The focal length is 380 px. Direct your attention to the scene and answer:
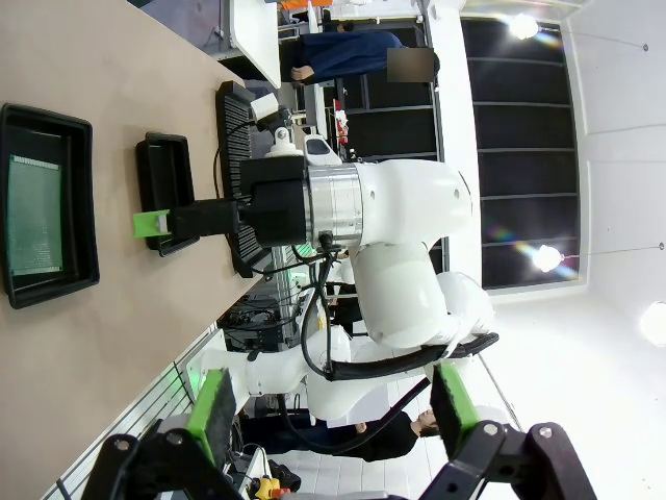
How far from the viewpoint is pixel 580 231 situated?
4.97 m

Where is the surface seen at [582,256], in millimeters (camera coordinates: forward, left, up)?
(5004, -3894, -28)

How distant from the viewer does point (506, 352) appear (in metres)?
4.00

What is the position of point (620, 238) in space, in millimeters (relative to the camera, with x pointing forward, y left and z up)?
(3955, -3803, 224)

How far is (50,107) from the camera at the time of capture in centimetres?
31.5

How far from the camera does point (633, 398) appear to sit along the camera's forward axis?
8.636 ft

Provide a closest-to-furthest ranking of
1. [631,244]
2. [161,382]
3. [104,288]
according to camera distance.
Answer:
1. [104,288]
2. [161,382]
3. [631,244]

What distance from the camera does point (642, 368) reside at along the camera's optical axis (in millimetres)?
2949

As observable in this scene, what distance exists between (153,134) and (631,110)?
5.02 m

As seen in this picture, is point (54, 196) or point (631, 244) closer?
point (54, 196)

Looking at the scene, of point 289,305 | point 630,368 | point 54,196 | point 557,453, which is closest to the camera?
point 557,453

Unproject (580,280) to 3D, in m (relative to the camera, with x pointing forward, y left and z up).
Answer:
(5.118, -3.945, -0.412)

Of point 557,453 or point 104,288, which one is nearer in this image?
point 557,453

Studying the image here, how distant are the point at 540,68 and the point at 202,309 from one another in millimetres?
5869

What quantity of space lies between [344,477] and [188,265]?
278.8cm

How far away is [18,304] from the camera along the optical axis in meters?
0.25

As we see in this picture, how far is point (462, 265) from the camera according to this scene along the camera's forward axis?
5314mm

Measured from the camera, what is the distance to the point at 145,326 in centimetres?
51.1

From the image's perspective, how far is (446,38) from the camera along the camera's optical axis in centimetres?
457.3

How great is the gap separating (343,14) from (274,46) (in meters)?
3.79

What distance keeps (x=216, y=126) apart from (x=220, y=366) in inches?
23.87

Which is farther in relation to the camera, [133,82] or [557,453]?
[133,82]

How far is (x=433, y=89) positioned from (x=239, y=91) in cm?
470.7
